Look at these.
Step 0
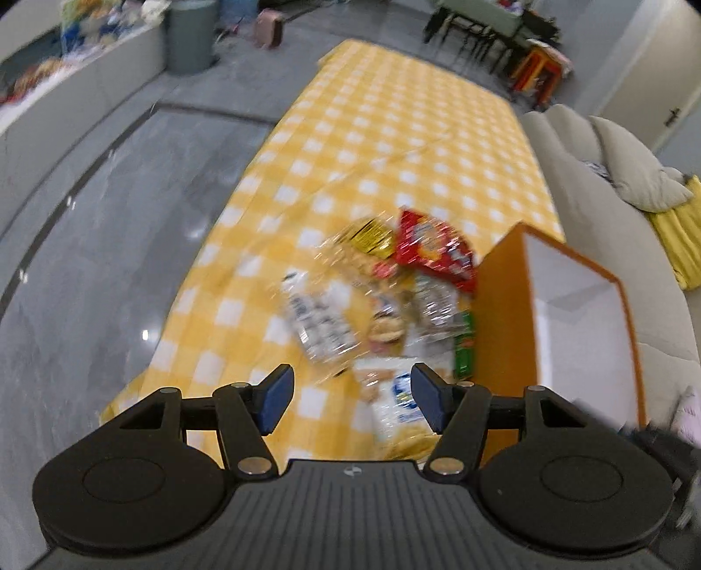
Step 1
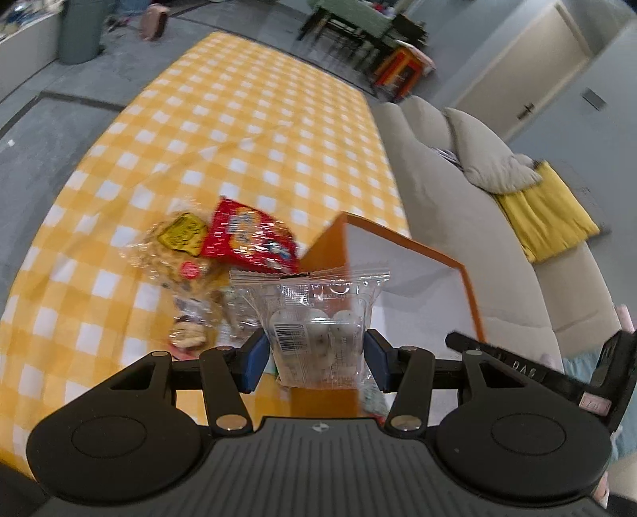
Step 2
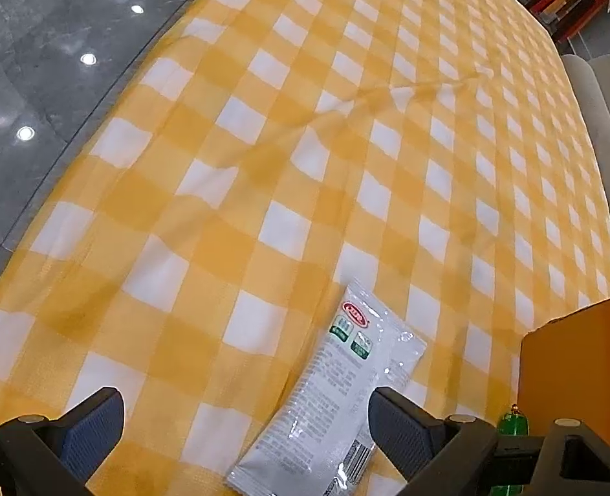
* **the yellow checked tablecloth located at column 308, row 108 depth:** 32.7 centimeters.
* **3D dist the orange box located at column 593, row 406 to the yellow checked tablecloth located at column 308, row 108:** 27.7 centimeters.
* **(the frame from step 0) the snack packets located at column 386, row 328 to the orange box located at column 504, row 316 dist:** 12.4 centimeters.
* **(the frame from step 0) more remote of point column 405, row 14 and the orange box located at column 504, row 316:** Point column 405, row 14.
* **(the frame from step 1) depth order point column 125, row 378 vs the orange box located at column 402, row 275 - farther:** The orange box located at column 402, row 275.
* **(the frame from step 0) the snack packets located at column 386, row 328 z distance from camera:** 32.1 centimeters.
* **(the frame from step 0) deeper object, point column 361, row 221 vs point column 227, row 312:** Point column 361, row 221.
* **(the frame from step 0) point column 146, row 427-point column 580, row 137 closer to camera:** Point column 146, row 427.
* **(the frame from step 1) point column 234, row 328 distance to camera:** 26.2 centimeters.
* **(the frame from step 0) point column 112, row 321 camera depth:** 63.2 centimeters.
